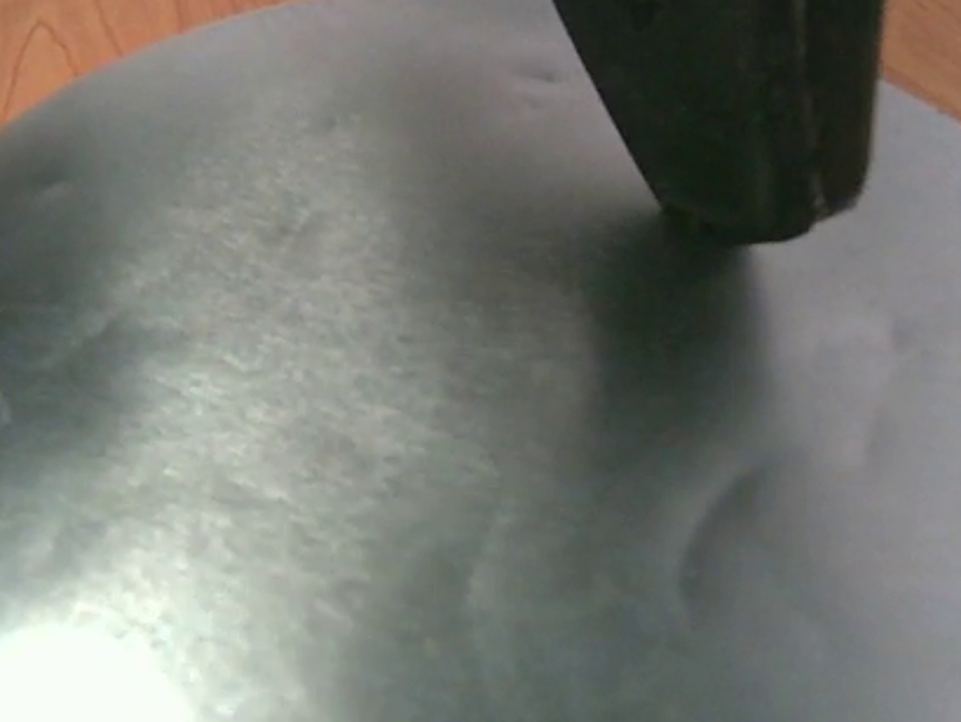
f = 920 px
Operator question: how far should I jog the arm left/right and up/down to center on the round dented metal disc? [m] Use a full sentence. To line the gripper up with the round dented metal disc, it should move 0.010 m to the left and 0.036 m up.
